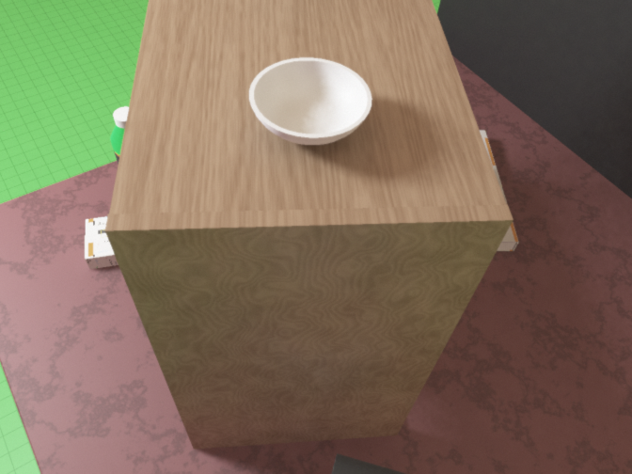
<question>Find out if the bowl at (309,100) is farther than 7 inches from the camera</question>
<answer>yes</answer>
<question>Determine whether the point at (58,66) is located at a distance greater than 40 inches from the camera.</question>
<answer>yes</answer>
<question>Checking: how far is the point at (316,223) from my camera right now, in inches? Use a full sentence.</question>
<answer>The depth of the point at (316,223) is 13.0 inches.</answer>
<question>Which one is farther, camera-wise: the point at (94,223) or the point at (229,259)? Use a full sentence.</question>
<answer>Out of the point at (94,223) and the point at (229,259), the one further from the camera is the point at (94,223).</answer>
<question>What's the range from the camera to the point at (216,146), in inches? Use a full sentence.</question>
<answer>The z-distance from the camera to the point at (216,146) is 14.4 inches.</answer>
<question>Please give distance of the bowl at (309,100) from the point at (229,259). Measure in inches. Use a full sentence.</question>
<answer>Going straight from the bowl at (309,100) to the point at (229,259) covers 5.0 inches.</answer>
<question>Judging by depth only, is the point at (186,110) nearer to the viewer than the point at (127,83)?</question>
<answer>yes</answer>
